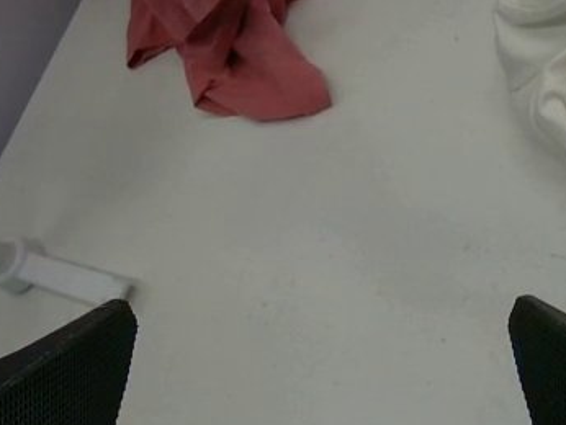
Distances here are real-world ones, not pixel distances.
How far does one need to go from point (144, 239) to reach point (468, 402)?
355 millimetres

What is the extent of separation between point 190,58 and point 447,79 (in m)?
0.271

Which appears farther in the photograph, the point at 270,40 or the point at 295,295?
the point at 270,40

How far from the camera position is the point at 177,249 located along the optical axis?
0.606 m

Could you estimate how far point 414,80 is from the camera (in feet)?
1.754

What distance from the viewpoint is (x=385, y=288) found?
47.3 centimetres

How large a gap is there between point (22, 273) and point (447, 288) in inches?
17.70

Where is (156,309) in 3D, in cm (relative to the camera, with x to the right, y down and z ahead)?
(-11.4, 8.8, 58.9)

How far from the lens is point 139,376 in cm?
56.4

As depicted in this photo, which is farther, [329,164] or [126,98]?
[126,98]

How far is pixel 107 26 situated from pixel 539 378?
80.5 cm

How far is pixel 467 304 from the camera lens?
43.3 cm

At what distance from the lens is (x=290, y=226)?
1.785ft

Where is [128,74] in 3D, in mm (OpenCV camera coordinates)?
(-180, -161, 766)

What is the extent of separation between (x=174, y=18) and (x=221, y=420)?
37.5cm

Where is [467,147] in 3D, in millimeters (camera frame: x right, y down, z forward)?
(140, -49, 481)

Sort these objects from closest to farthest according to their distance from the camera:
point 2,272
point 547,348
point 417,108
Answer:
point 547,348 < point 417,108 < point 2,272

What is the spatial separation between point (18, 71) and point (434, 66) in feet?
1.988

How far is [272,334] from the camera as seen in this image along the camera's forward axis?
1.674ft

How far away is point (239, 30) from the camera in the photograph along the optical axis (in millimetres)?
631

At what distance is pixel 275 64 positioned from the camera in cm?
59.1

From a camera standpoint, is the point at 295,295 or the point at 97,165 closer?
the point at 295,295

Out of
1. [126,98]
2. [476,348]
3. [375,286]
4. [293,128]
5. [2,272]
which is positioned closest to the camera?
[476,348]
